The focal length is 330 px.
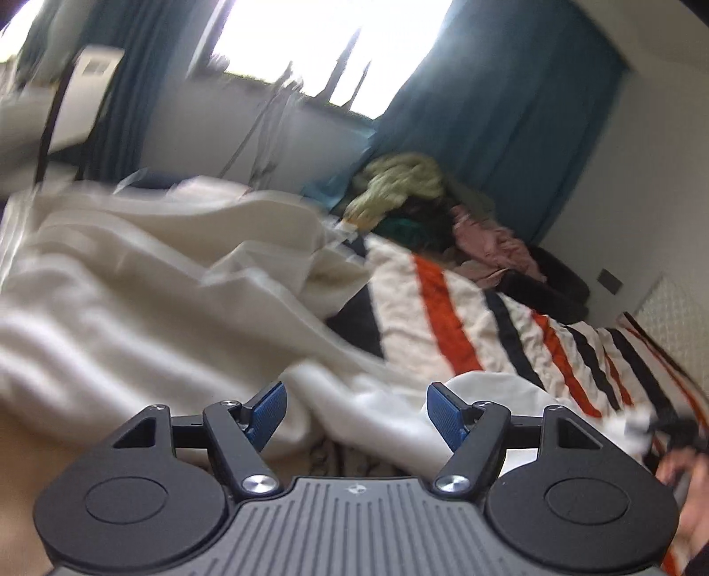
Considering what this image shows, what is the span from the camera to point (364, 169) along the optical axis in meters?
1.610

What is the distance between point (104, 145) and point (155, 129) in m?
0.312

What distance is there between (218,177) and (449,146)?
1269 millimetres

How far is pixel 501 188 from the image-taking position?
5.999ft

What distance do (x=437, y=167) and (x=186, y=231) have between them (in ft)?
5.158

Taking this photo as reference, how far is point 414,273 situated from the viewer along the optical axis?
2.463ft

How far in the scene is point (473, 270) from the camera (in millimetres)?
1443

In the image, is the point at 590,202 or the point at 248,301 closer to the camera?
the point at 248,301

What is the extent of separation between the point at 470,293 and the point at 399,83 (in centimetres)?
146.1

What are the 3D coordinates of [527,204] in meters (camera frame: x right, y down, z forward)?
(1.121, -0.687, 1.897)

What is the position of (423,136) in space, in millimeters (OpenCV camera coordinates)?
(359, -924, 1587)

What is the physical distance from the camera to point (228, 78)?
134.8 centimetres

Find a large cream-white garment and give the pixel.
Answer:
(133, 288)

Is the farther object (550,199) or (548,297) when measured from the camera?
(550,199)

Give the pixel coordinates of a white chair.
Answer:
(84, 93)

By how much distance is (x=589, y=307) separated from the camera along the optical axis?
1.602 metres

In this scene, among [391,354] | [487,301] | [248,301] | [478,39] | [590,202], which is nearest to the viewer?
[248,301]

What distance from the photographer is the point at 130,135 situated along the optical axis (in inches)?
50.26

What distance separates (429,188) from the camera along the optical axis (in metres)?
1.517

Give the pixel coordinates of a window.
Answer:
(333, 49)
